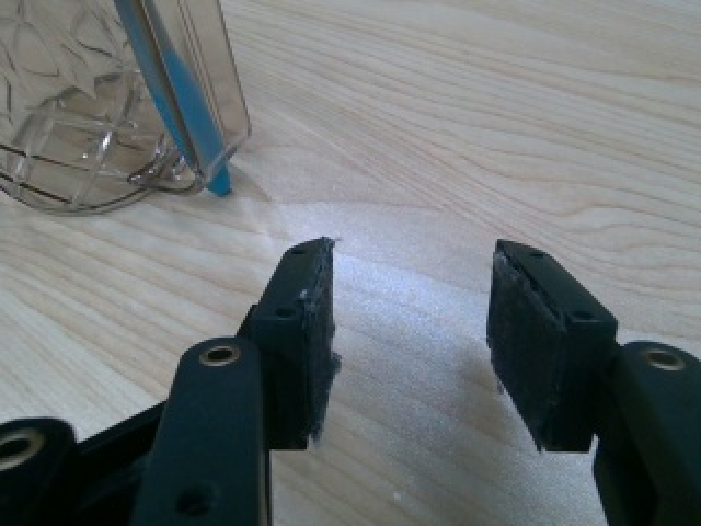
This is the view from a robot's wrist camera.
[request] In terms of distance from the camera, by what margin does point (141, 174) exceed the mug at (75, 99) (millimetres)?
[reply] ~26 mm
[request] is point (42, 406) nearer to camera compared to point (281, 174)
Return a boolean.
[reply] true
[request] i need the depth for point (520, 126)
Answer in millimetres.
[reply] ~156 mm
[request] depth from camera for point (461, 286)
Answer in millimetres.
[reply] ~127 mm
